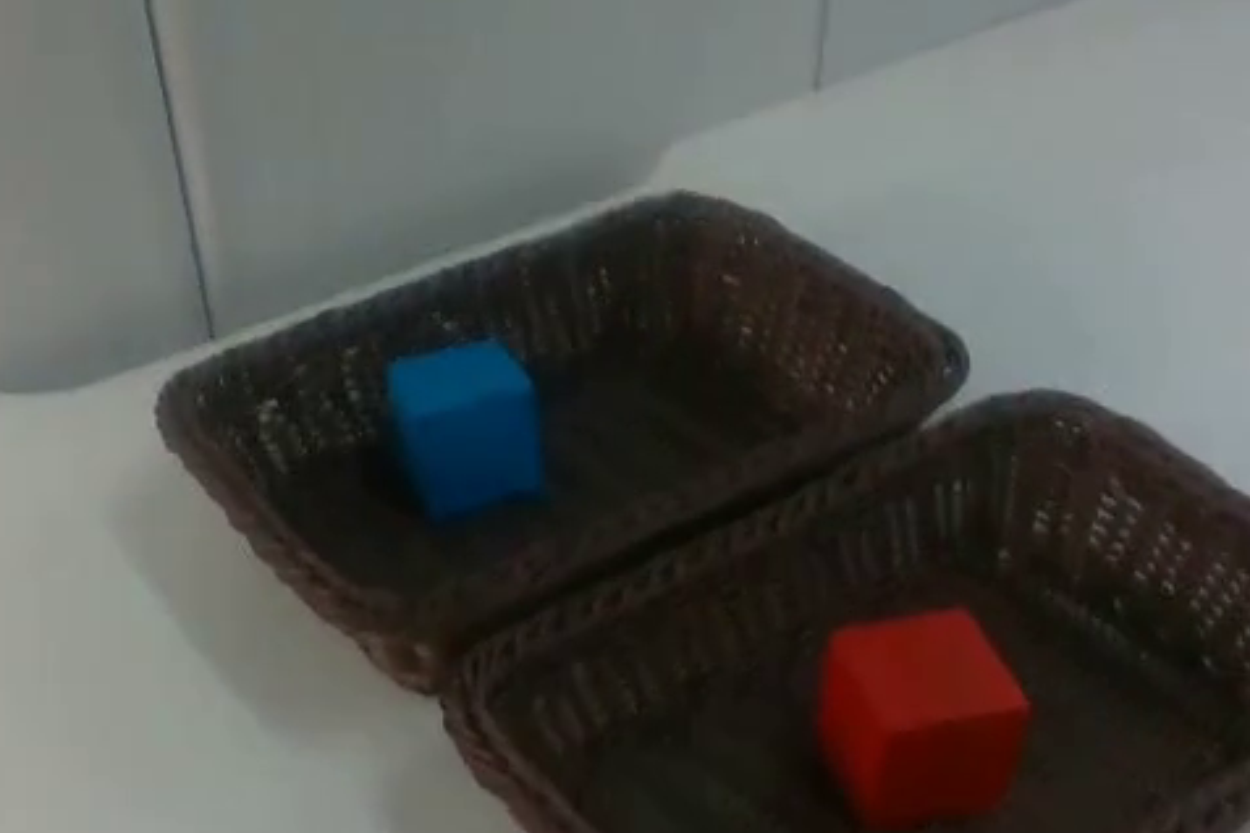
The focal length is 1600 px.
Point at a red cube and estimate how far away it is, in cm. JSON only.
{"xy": [923, 713], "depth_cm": 50.7}
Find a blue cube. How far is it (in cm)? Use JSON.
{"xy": [462, 399], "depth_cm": 62.9}
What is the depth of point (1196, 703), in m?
0.572
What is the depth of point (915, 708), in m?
0.509
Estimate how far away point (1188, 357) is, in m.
0.752
